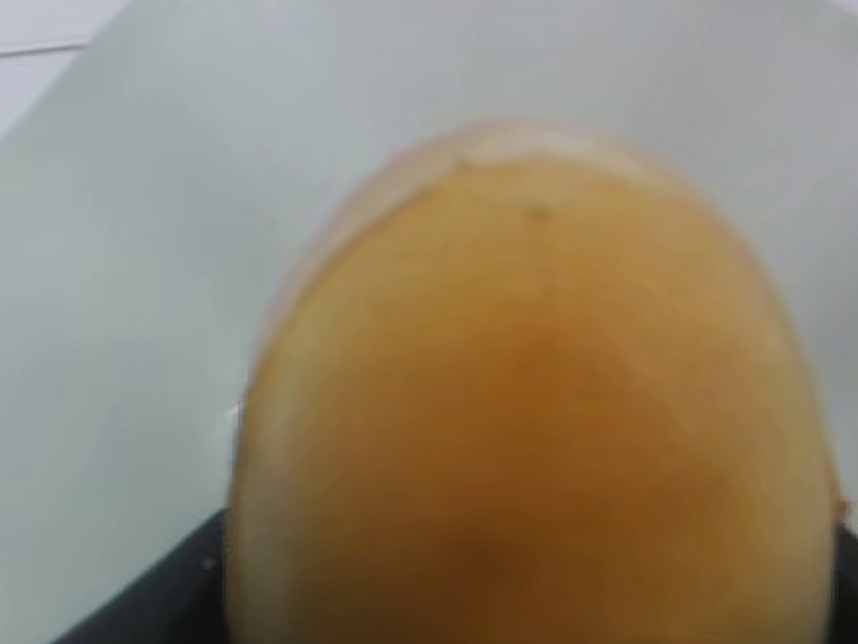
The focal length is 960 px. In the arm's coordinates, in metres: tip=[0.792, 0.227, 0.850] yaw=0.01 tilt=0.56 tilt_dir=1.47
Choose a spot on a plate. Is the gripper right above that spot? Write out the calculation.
Plate: at (71, 307)
Spot straight below the gripper: (515, 572)
Offset right in the image ≈ -0.074 m
Offset up in the image ≈ 0.042 m
Image right, in the arm's axes = (cos(yaw), sin(yaw)) = (cos(0.01), sin(0.01)) = (1.000, 0.010)
Image up, in the arm's axes = (-sin(yaw), cos(yaw)) = (-0.010, 1.000)
Move = offset right × image right + offset up × image up = -0.074 × (1.000, 0.010) + 0.042 × (-0.010, 1.000) = (-0.074, 0.041) m
Target = tip + move = (0.792, 0.227) + (-0.074, 0.041) = (0.718, 0.268) m
Distance to move = √((-0.074)² + 0.041²) = 0.085 m
Lined up (within 0.02 m)? 0.085 ≥ 0.02, so no
